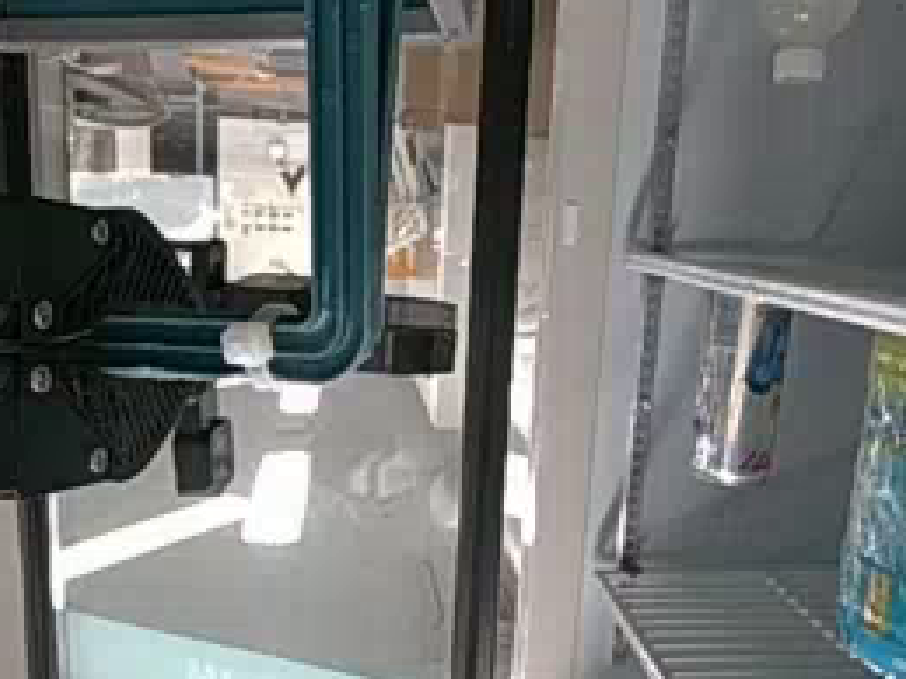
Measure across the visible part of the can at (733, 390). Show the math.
True span ≈ 4.9 cm
Opposite edges: (700, 387), (777, 396)
Span in the image = √((777 - 700)² + (396 - 387)²) = 78 px
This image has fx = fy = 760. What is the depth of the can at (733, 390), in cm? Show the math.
Distance = focal length · true span / span in the image = 760 · 4.9 / 78 = 47.7 cm
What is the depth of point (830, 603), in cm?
65.4
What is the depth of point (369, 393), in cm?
71.6
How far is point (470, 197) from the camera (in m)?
0.659
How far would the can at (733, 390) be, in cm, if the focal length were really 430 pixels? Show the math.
Distance = focal length · true span / span in the image = 430 · 4.9 / 78 = 27.0 cm
